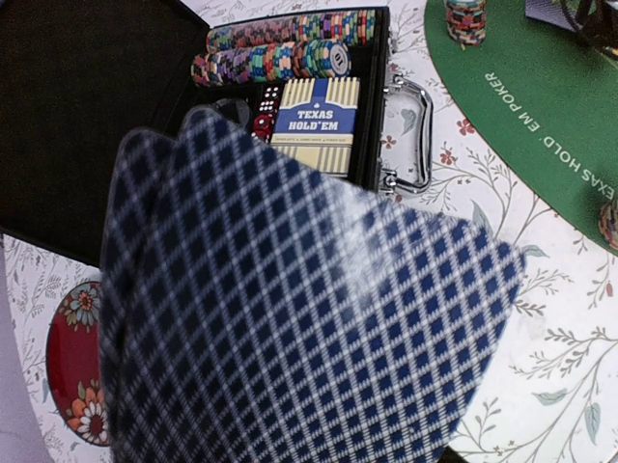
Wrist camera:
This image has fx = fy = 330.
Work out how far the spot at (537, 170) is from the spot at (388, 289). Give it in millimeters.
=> 240 mm
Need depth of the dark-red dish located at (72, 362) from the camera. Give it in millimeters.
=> 259 mm
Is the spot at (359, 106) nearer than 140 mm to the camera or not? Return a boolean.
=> false
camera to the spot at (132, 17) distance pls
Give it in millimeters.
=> 256 mm
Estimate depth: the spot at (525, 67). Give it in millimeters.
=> 240 mm
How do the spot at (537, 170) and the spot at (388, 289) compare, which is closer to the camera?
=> the spot at (388, 289)
